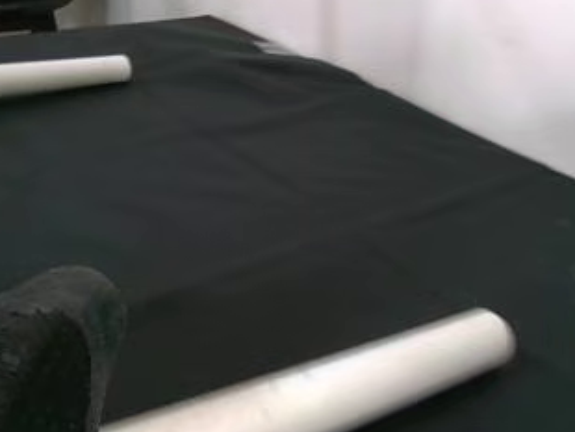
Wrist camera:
Give me the range from the camera to the spot at pixel (561, 39). Report lengths in cm. Answer: The depth of the spot at pixel (561, 39) is 59.4 centimeters.
In terms of depth, which comes first from the camera: the spot at pixel (154, 91) or the spot at pixel (353, 253)? Answer: In the depth comparison of the spot at pixel (154, 91) and the spot at pixel (353, 253), the closer one is the spot at pixel (353, 253).
Estimate the distance from the camera to the spot at pixel (295, 401). Report lengths in cm. Answer: The spot at pixel (295, 401) appears at a camera distance of 33.4 centimeters.
Find the depth of the spot at pixel (43, 343). Report lengths in cm. Answer: The camera sees the spot at pixel (43, 343) at a depth of 7.7 centimeters.
Which one is closer up, the spot at pixel (271, 32) or the spot at pixel (358, 26)? Answer: Between the spot at pixel (271, 32) and the spot at pixel (358, 26), the one that comes first in depth is the spot at pixel (358, 26).
What is the distance between the spot at pixel (154, 91) and the spot at pixel (271, 32), measured point to point? Report lengths in cm. Answer: The 3D distance between the spot at pixel (154, 91) and the spot at pixel (271, 32) comes to 22.4 centimeters.
